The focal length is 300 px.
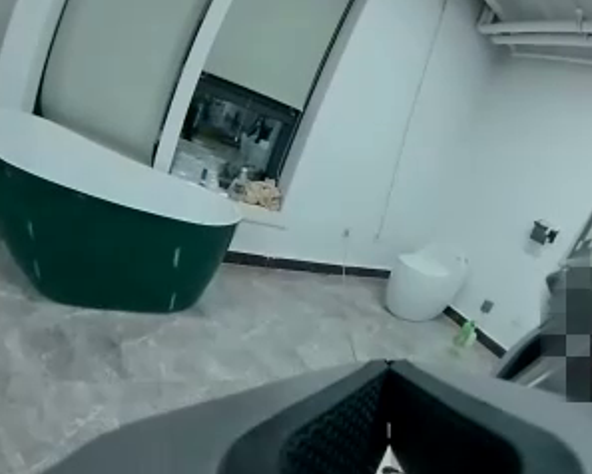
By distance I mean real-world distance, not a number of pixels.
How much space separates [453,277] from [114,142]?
8.198 feet

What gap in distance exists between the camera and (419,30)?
186.5cm

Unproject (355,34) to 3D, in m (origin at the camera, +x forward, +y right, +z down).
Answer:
(1.773, 0.341, -1.378)

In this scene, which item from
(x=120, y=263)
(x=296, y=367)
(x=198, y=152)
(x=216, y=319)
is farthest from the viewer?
(x=198, y=152)

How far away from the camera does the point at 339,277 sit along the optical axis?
2547 mm

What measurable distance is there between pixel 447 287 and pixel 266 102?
6.254 ft

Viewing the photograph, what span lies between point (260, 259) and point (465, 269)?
1.60 m

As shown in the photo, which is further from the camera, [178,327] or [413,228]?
[413,228]

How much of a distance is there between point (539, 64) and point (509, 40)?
0.35 m

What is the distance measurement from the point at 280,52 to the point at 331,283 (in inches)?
68.48

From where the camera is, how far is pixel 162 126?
5.743ft

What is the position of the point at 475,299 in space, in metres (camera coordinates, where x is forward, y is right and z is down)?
(2.146, 1.435, 0.545)

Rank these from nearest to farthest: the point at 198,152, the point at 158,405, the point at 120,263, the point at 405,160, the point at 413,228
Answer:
the point at 158,405, the point at 120,263, the point at 198,152, the point at 405,160, the point at 413,228

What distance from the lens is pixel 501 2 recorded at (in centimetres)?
172.1

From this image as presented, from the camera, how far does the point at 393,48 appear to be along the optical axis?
74.06 inches

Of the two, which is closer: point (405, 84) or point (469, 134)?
point (405, 84)

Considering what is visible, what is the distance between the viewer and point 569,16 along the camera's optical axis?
4.705ft

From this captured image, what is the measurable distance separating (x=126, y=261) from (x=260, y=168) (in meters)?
1.21

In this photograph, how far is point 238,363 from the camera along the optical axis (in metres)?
1.34

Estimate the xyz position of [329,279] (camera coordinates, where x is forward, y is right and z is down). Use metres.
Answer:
(2.448, 0.267, 0.351)

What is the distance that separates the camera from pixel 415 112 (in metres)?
2.15

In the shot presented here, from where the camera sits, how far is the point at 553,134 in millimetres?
1699

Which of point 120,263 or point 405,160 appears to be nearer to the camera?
point 120,263
